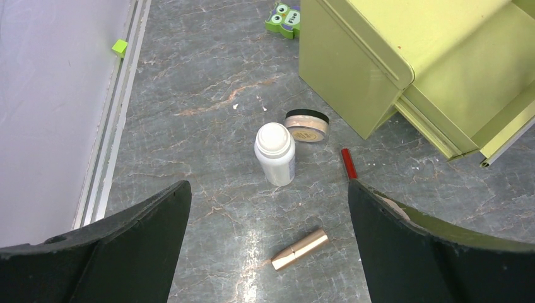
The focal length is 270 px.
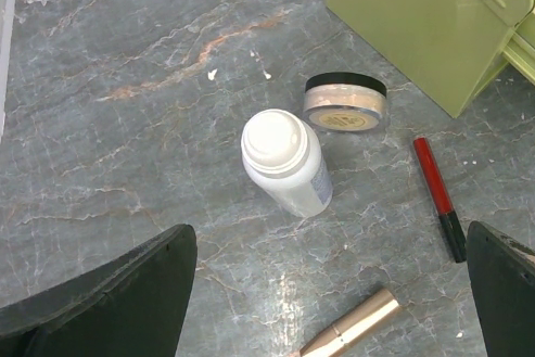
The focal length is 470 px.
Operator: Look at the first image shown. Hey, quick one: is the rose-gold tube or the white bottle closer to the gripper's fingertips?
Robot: The white bottle.
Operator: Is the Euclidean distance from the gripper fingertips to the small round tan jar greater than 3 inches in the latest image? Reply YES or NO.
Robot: YES.
